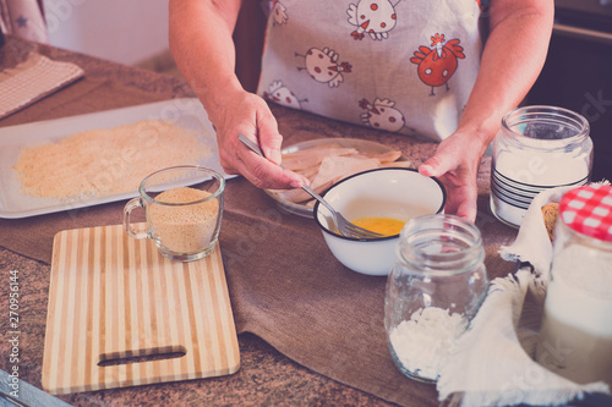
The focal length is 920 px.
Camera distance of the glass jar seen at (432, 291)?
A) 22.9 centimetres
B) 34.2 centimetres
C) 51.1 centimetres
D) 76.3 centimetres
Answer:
D
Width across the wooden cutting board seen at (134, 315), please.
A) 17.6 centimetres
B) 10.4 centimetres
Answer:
A
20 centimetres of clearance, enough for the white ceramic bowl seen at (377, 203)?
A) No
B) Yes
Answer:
B
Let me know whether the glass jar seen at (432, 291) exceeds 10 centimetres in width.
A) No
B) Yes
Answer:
A
